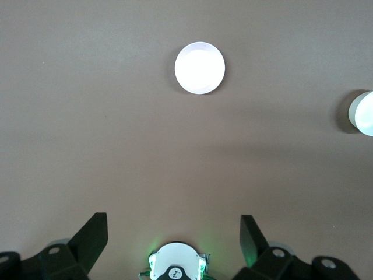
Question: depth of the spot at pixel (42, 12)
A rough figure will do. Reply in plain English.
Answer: Along the camera's viewing axis, the spot at pixel (42, 12) is 0.55 metres out.

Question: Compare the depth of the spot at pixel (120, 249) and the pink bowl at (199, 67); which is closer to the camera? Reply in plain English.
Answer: Of the spot at pixel (120, 249) and the pink bowl at (199, 67), the shallower in depth is the pink bowl at (199, 67).

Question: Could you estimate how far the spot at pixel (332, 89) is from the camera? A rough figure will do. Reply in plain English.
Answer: The image puts the spot at pixel (332, 89) at a depth of 0.58 metres.

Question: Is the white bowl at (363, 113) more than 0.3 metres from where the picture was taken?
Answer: yes

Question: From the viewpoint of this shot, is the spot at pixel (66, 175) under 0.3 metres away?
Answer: no

